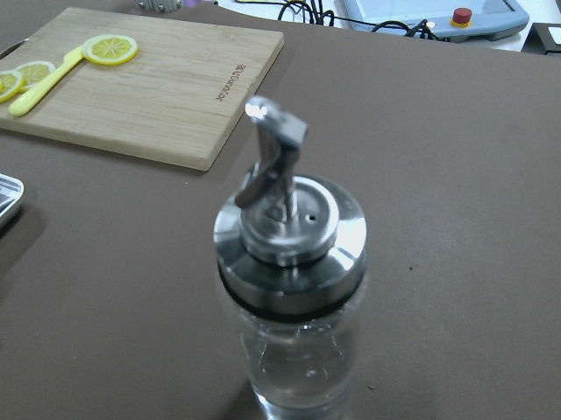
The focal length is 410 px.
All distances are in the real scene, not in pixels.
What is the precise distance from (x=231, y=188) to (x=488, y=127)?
26.3cm

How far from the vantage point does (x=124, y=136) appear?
0.397 meters

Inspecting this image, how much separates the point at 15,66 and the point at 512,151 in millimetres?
564

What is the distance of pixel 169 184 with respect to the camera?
37.6cm

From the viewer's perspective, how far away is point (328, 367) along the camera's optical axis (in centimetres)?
16.7

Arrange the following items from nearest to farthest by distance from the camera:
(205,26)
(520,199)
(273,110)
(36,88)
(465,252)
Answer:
(273,110) < (465,252) < (520,199) < (36,88) < (205,26)

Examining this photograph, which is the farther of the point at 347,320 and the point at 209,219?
the point at 209,219

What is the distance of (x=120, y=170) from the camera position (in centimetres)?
39.1

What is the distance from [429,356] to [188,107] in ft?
1.058

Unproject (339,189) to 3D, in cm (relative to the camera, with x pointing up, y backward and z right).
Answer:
(0.7, -14.1, 2.0)

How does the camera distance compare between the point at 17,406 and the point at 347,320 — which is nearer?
the point at 347,320

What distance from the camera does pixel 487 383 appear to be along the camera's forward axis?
254mm

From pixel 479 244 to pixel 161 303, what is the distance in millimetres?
248

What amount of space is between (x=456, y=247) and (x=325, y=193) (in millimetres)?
224

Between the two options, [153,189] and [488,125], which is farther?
[488,125]

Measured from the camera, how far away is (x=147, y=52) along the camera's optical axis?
495 millimetres

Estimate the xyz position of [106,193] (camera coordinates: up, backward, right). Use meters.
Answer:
(0.014, -0.371, -0.160)

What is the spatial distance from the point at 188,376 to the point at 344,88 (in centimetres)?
33.8

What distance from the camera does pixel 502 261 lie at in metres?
0.308

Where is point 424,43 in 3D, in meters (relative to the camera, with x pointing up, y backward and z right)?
(0.208, -0.508, 0.179)

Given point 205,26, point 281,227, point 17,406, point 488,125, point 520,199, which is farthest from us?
point 205,26

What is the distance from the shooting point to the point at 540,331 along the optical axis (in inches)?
10.75

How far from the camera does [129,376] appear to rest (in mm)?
266
